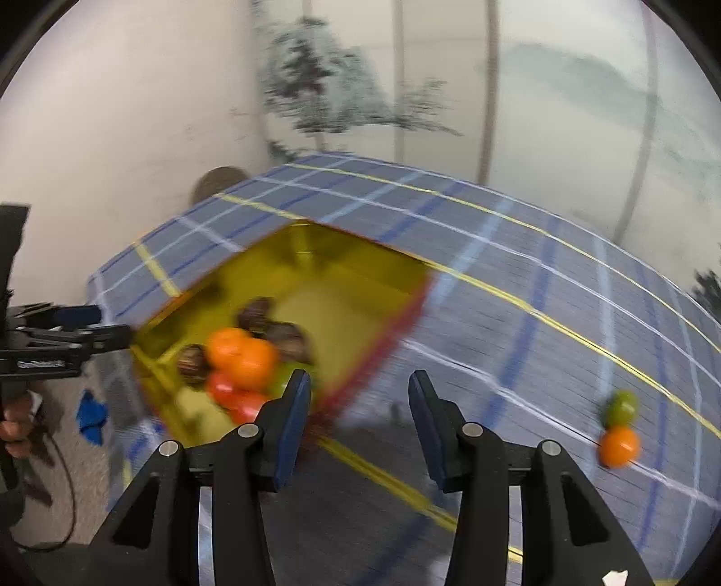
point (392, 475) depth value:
155 mm
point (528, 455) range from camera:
64 mm
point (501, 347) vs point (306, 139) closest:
point (501, 347)
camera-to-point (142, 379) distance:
157 mm
